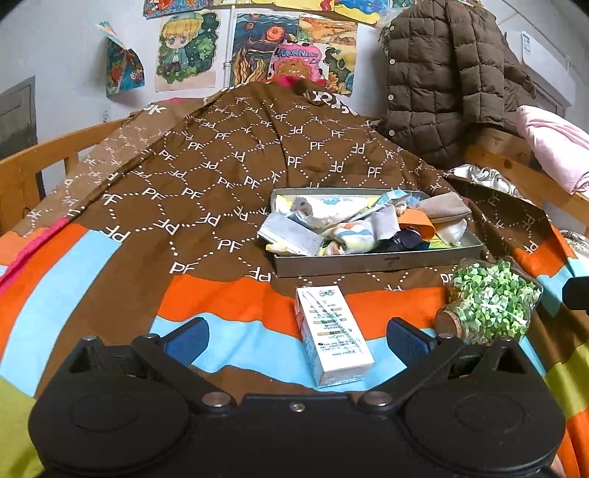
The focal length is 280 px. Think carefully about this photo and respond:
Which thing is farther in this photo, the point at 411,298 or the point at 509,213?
the point at 509,213

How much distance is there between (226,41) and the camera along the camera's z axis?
858 millimetres

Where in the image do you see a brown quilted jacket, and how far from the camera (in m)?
(449, 74), 0.647 m

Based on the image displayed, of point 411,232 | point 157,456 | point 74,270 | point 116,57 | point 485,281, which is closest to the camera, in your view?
point 157,456

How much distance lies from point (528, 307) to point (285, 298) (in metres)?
0.328

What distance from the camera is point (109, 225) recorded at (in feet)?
0.934

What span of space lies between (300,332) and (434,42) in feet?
3.141

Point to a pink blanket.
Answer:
[556, 147]

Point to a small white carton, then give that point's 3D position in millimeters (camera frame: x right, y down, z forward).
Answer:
(333,336), at (36, 84, 268)

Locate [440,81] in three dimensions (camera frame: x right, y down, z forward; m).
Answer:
(0.463, -0.561, 0.675)

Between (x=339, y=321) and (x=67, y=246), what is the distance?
31.7 centimetres

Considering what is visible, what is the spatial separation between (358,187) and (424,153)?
1.170ft

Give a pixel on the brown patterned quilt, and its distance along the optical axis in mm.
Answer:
(228, 154), 550 mm

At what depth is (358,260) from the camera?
39.4 cm

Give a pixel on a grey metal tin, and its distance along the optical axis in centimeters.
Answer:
(379, 262), 40.0 centimeters

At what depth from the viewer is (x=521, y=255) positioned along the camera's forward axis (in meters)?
0.352

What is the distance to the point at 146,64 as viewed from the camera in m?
0.830

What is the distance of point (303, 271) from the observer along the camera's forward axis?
39.2 centimetres

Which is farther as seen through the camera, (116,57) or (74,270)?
(116,57)

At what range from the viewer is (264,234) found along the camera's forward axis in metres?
0.400

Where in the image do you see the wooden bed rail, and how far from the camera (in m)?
[515, 166], 0.539 m

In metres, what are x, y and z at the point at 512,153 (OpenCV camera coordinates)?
(0.605, -0.285, 0.561)

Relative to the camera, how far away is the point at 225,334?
10.15 inches
